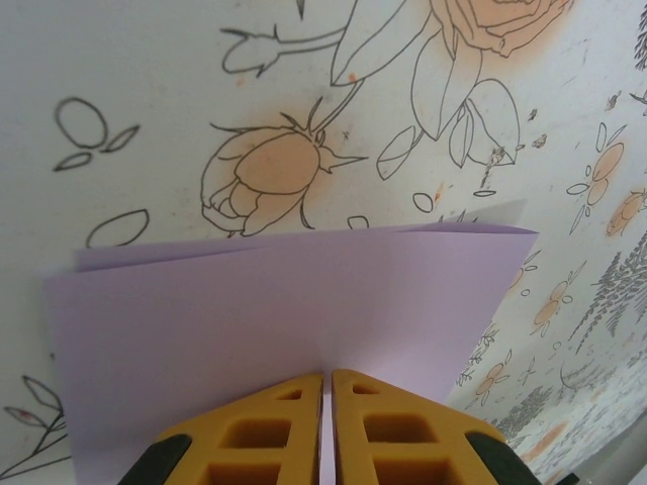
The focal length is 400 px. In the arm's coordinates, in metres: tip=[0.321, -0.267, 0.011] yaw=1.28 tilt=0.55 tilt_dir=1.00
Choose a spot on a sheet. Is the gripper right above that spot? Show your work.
Sheet: pixel (283, 303)
Spot straight below the gripper: (323, 385)
Offset right in the picture ≈ -0.009 m
Offset up in the picture ≈ 0.032 m
Picture right, in the arm's axes = (cos(yaw), sin(yaw)) = (cos(1.28), sin(1.28)) = (0.287, 0.958)
Picture up, in the arm's axes = (-sin(yaw), cos(yaw)) = (-0.958, 0.287)
Move = offset right × picture right + offset up × picture up = -0.009 × (0.287, 0.958) + 0.032 × (-0.958, 0.287) = (-0.033, 0.001) m
Goal = tip + move = (0.321, -0.267) + (-0.033, 0.001) = (0.288, -0.266) m
Distance to move = √((-0.033)² + 0.001²) = 0.033 m
Lined up (within 0.02 m)? 0.033 ≥ 0.02, so no
